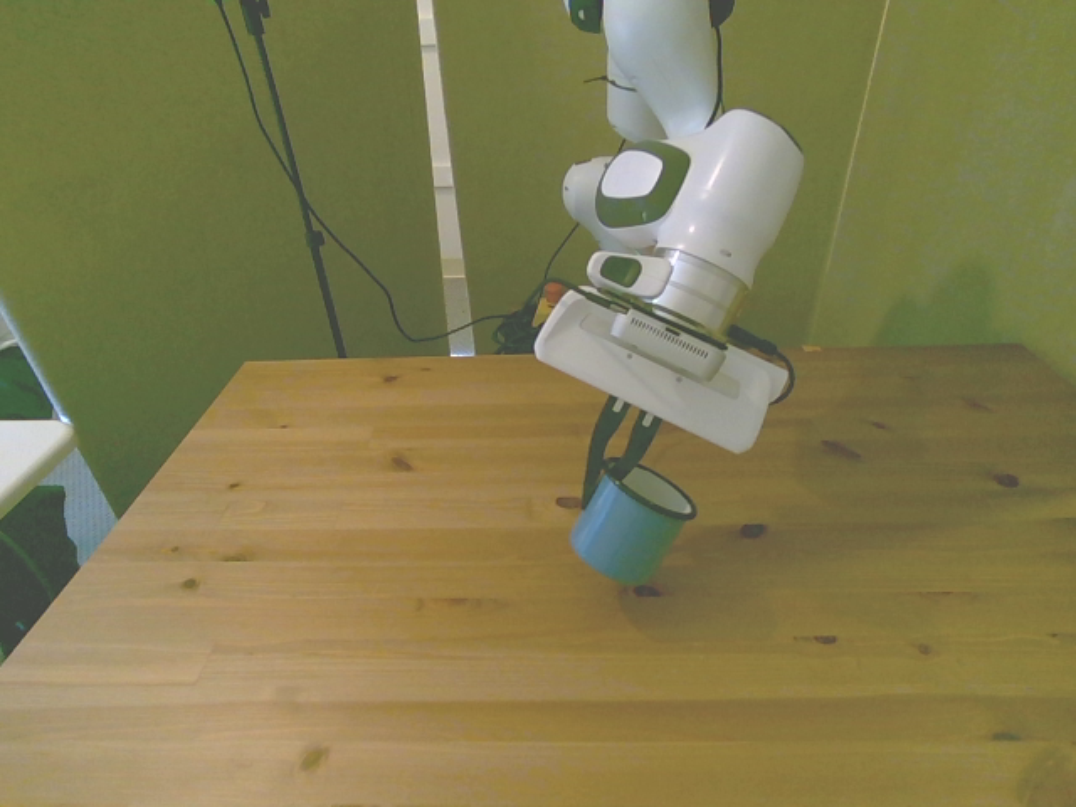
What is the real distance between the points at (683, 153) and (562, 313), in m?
0.163
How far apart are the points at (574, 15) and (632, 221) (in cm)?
41.6
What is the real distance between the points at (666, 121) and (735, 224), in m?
0.262
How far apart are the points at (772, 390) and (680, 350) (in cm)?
8.0
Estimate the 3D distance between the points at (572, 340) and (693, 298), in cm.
10.4
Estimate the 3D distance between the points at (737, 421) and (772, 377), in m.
0.045
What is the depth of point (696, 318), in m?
0.516
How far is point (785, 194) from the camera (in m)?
0.515
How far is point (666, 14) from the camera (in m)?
0.639
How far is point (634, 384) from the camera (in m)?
0.546
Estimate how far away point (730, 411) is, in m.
0.535
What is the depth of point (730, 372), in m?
0.535
